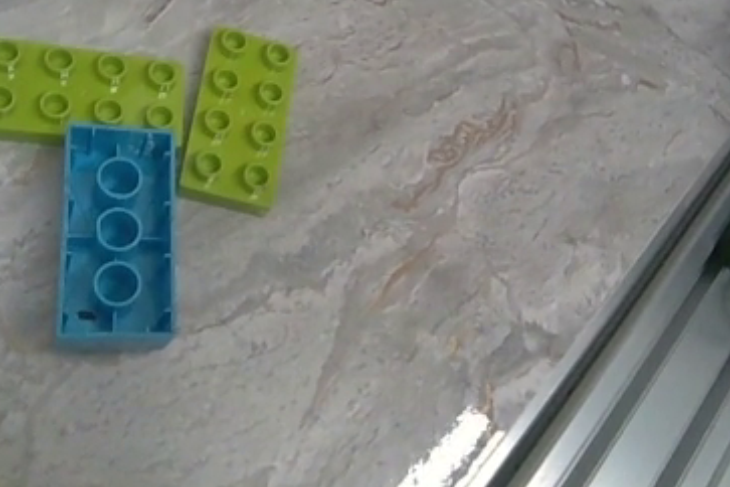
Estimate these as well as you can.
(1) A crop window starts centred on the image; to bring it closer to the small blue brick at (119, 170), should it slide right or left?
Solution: left
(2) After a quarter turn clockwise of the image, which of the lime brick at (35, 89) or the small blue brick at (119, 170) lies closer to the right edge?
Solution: the lime brick
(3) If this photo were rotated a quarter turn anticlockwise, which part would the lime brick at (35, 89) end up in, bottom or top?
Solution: bottom
